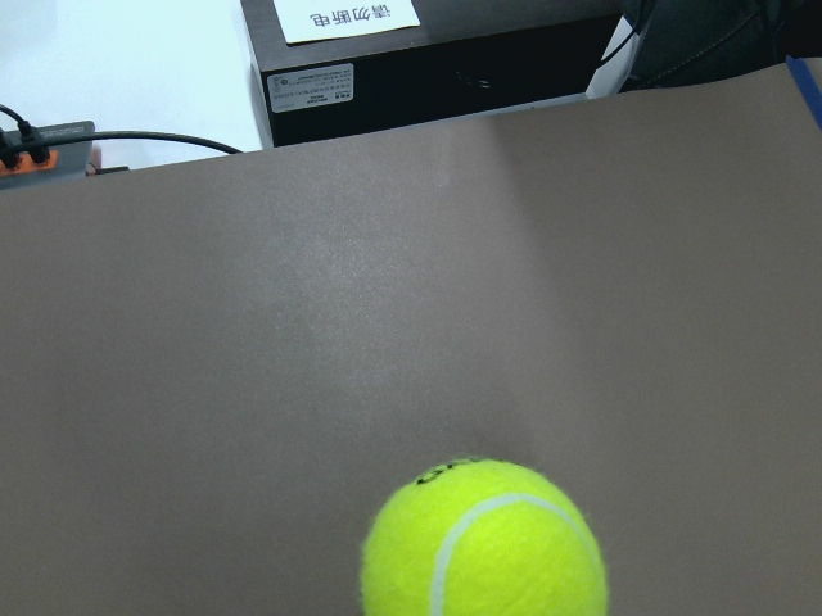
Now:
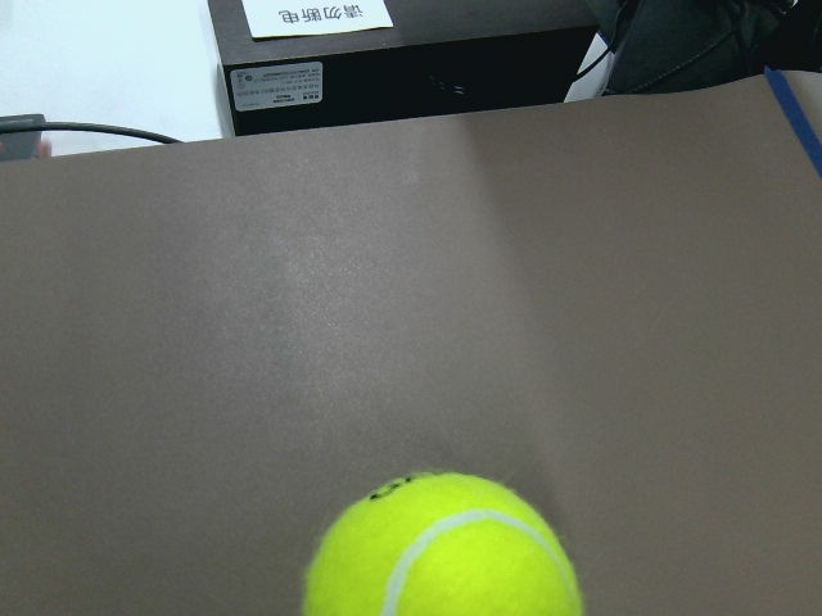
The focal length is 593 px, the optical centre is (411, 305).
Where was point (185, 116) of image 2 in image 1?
[224, 117]
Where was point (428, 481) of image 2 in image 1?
[468, 468]
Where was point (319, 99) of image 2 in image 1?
[350, 98]
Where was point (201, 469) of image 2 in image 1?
[263, 455]
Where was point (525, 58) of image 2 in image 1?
[550, 49]
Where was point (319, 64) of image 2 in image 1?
[350, 66]
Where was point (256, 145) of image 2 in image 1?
[297, 155]
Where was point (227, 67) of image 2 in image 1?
[264, 73]
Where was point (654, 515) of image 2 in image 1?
[673, 493]
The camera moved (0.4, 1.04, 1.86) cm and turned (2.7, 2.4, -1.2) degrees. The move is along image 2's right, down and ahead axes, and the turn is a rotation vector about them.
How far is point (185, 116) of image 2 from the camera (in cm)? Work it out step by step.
Match in image 1: (224, 117)
Lens distortion: small
Corrected for the turn = (224, 117) rotated by (-2.7, -2.4, 1.2) degrees = (203, 141)
Parallax in y = 141 − 116 = 25 px
Pixels from centre = 141 − 305 = -164 px
Depth = (focal length × move down − pixels from centre × move ahead) ÷ parallax = (593 × 1.04 − (-164) × 1.86) ÷ 25 = (616.72 − (-305.04)) ÷ 25 = 921.76 ÷ 25 = 36.9 cm
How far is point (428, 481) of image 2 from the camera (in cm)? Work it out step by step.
Match in image 1: (468, 468)
Lens distortion: small
Corrected for the turn = (468, 468) rotated by (-2.7, -2.4, 1.2) degrees = (440, 499)
Parallax in y = 499 − 481 = 18 px
Pixels from centre = 499 − 305 = 194 px
Depth = (focal length × move down − pixels from centre × move ahead) ÷ parallax = (593 × 1.04 − 194 × 1.86) ÷ 18 = (616.72 − 360.84) ÷ 18 = 255.88 ÷ 18 = 14.2 cm
